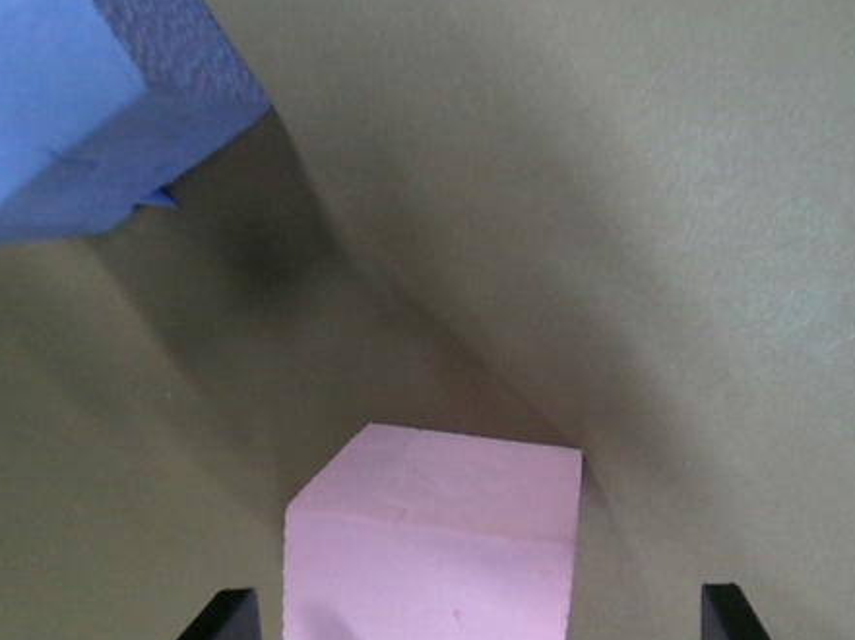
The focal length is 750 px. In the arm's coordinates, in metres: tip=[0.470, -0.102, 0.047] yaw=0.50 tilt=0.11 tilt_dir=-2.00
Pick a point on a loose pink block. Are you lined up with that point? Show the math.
Loose pink block: pixel (433, 615)
Going straight down, the gripper lands at: (482, 598)
Error right in the image ~ -0.009 m
Error up in the image ~ -0.001 m
Image right, in the arm's axes = (cos(yaw), sin(yaw)) = (cos(0.50), sin(0.50)) = (0.878, 0.479)
Image up, in the arm's axes = (-sin(yaw), cos(yaw)) = (-0.479, 0.878)
Move = error right * image right + error up * image up = -0.009 * (0.878, 0.479) + (-0.001) * (-0.479, 0.878) = (-0.007, -0.005) m
Goal = tip + move = (0.470, -0.102) + (-0.007, -0.005) = (0.463, -0.107) m
Length of the move = sqrt((-0.007)**2 + (-0.005)**2) = 0.009 m
Lined up (within 0.02 m)? 0.009 < 0.02, so yes
